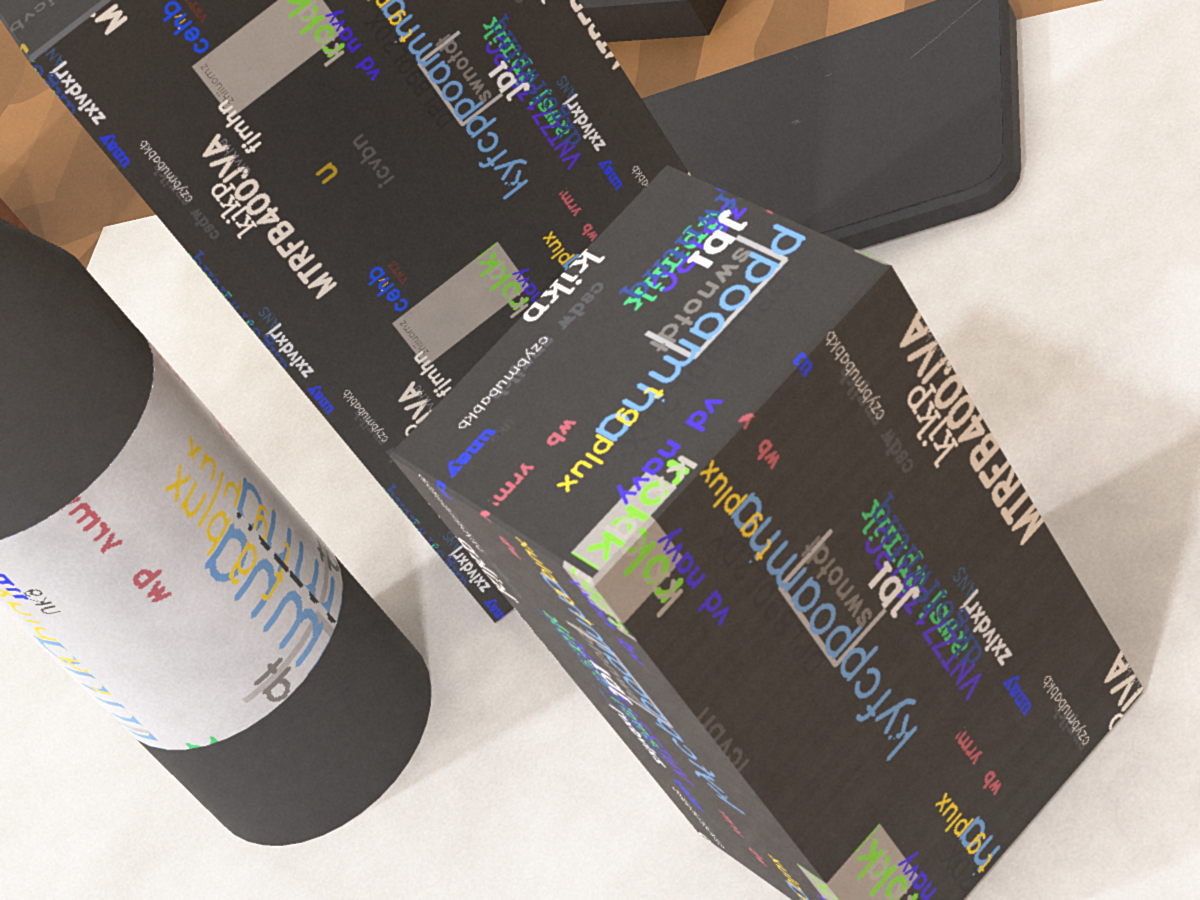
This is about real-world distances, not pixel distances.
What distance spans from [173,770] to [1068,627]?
0.209 meters

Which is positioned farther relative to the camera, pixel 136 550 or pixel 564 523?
pixel 136 550

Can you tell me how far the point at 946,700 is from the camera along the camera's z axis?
1.770 feet

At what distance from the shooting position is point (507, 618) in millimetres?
673

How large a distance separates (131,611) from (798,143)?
216 millimetres

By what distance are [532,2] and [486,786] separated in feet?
0.564

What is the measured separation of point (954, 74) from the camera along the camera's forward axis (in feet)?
2.322

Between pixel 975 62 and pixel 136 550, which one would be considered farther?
pixel 975 62

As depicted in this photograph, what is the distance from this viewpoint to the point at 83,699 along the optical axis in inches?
28.57

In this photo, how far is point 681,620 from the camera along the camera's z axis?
0.491m

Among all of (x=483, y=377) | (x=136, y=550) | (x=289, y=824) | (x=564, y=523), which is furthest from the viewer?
(x=289, y=824)

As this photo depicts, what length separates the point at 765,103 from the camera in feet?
2.411

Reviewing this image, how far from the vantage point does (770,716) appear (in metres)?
0.512

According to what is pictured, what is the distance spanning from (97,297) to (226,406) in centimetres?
19.0

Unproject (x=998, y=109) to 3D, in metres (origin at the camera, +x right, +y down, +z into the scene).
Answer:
(0.094, -0.080, 0.692)

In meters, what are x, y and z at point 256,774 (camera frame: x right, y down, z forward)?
(-0.075, 0.071, 0.640)

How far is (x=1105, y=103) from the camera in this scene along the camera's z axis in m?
0.689
